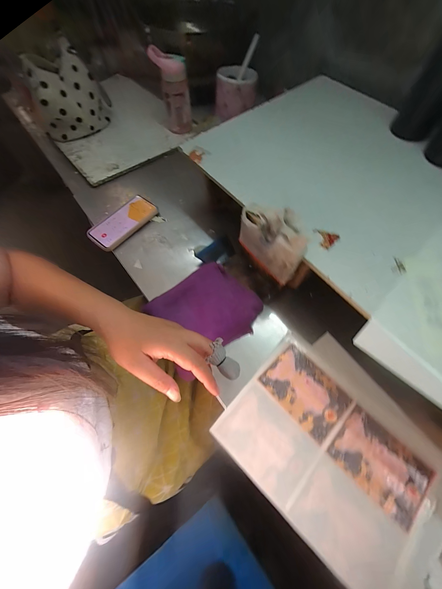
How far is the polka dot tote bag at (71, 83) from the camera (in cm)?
59.4
